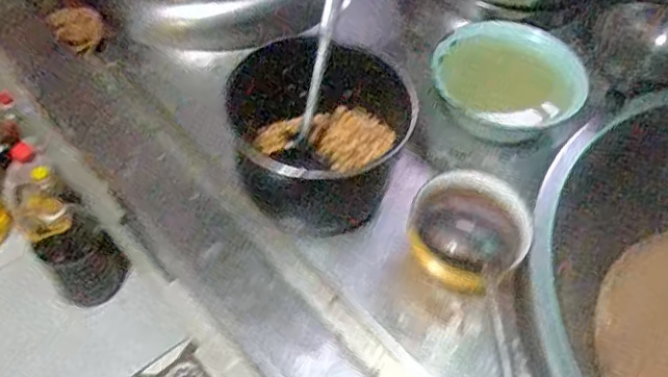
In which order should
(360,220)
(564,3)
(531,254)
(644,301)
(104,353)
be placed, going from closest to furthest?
(531,254) < (360,220) < (644,301) < (564,3) < (104,353)

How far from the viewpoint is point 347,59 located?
2.735 feet

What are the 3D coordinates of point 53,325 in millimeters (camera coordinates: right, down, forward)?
(-693, 338, 1433)

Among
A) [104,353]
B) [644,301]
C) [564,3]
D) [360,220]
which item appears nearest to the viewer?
[360,220]

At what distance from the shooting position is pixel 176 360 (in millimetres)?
1428

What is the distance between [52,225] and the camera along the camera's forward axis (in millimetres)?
1280

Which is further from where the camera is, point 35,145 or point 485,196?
point 35,145

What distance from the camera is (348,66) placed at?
32.99 inches

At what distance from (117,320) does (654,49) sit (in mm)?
1317

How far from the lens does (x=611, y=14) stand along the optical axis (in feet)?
3.257

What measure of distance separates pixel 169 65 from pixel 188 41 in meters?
0.054

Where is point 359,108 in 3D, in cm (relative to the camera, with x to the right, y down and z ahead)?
(3.7, -11.7, 85.1)

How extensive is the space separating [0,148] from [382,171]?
1178mm

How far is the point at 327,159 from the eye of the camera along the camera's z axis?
853 mm

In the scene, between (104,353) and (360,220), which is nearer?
(360,220)

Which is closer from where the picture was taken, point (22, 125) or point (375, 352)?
point (375, 352)

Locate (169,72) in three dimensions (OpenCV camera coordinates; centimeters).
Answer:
(-28.9, -20.3, 101.7)

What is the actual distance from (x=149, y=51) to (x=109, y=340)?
77.8 centimetres

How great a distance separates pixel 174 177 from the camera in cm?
100.8

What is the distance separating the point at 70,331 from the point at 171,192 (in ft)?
2.132

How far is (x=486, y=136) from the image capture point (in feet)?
2.895

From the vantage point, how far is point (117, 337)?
4.713ft

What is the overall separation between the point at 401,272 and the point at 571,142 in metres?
0.316
